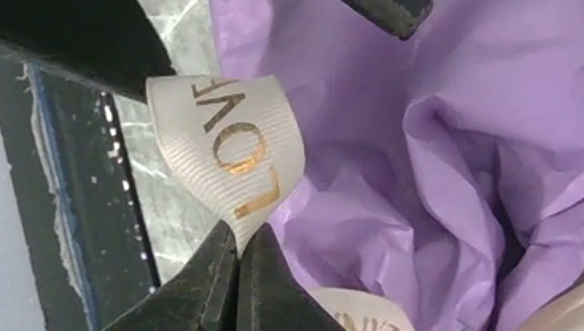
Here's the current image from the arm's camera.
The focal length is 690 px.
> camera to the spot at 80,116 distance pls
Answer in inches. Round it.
Approximately 16 in.
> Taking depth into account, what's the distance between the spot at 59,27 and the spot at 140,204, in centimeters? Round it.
Approximately 22 cm.
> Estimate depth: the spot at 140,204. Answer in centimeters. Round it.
Approximately 38 cm.
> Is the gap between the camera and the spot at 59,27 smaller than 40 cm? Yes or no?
Yes.
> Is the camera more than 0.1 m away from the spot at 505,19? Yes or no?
Yes.
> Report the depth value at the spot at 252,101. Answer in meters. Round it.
Approximately 0.13 m.
